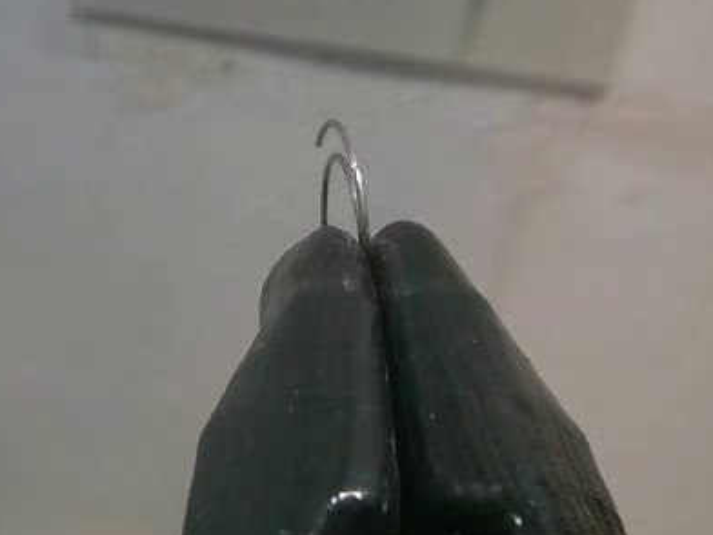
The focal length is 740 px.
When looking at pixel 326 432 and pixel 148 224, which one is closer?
pixel 326 432

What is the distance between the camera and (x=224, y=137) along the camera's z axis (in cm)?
43.7

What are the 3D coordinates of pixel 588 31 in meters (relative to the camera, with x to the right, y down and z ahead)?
(0.118, -0.121, 0.384)

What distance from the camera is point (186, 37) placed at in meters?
0.411

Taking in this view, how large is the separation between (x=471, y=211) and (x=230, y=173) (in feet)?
0.481

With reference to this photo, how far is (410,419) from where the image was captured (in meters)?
0.066

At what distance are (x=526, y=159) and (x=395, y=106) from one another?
0.259 feet

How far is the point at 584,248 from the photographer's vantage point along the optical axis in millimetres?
444

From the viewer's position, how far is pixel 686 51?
15.18 inches

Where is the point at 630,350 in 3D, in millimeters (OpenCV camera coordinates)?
(165, 49, 472)

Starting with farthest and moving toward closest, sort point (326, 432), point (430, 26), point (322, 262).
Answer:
1. point (430, 26)
2. point (322, 262)
3. point (326, 432)

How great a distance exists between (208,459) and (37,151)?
447mm

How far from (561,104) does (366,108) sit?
10.5 cm

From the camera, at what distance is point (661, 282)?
17.68 inches

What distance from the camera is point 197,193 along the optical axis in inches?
17.99

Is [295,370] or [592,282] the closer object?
[295,370]

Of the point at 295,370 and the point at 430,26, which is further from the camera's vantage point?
the point at 430,26

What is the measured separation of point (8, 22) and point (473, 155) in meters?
0.286

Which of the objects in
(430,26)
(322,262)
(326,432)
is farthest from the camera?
(430,26)

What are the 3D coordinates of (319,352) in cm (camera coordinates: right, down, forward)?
(-0.4, 0.8, 6.8)

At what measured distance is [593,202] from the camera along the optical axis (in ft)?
1.410

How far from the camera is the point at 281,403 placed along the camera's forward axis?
6.3 centimetres

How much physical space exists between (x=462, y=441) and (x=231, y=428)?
19 millimetres
